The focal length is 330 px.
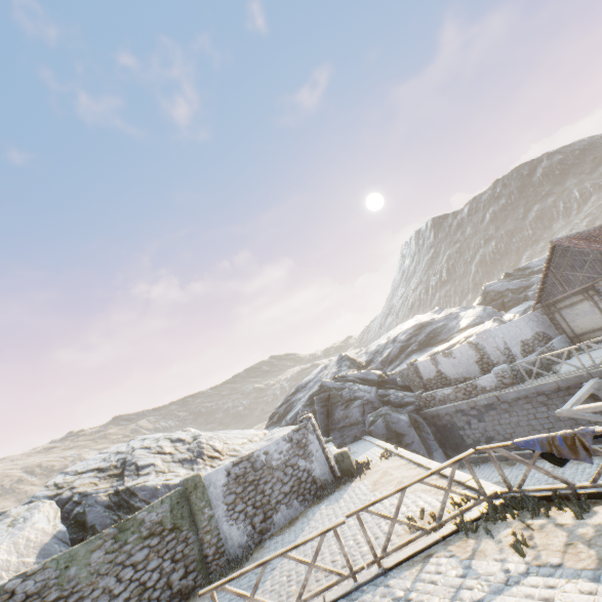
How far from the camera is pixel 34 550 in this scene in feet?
36.7

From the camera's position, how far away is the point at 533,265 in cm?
3782

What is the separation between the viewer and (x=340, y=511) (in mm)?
11718

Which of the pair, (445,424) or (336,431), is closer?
(445,424)

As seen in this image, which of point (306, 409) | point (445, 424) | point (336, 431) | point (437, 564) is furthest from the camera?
point (306, 409)

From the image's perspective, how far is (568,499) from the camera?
676 centimetres

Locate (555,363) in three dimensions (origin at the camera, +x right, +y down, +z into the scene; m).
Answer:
(13.85, 3.45, 18.21)

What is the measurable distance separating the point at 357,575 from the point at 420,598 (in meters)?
1.86

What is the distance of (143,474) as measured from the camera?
17367 mm

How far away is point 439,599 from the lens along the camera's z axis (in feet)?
19.0

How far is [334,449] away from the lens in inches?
717

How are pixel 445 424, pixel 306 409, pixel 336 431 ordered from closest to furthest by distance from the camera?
1. pixel 445 424
2. pixel 336 431
3. pixel 306 409

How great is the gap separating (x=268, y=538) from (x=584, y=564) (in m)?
10.3

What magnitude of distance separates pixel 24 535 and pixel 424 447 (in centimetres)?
1962

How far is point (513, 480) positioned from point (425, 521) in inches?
404

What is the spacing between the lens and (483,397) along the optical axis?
18.6 m

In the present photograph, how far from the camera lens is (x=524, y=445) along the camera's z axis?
7.29 meters

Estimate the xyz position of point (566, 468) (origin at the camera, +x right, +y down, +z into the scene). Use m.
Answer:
(11.55, 7.30, 14.62)

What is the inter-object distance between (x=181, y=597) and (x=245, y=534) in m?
2.56

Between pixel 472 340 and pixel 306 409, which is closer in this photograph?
pixel 472 340

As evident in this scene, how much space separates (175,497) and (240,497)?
244 cm

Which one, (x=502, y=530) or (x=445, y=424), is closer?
(x=502, y=530)

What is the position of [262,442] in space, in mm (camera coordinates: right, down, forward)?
(-2699, 9792, 22730)
